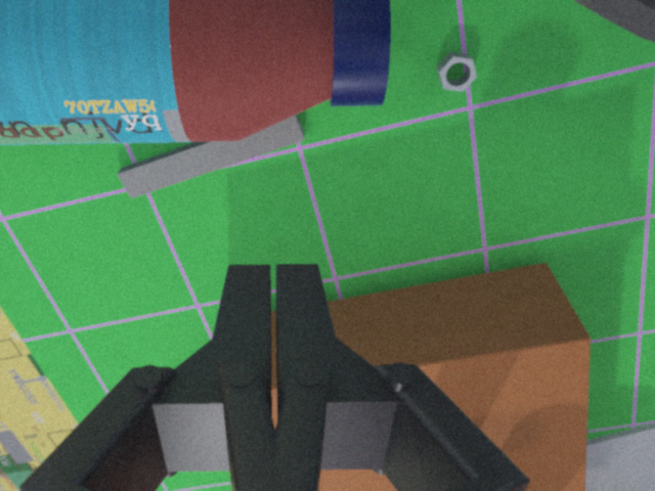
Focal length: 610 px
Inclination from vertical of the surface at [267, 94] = 61°
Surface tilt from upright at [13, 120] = 65°
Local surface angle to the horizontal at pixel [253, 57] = 25°
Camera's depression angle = 56°
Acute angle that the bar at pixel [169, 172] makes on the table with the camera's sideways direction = 18°
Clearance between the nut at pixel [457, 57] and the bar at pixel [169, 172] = 4.4 centimeters
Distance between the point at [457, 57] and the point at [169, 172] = 9.5 centimeters
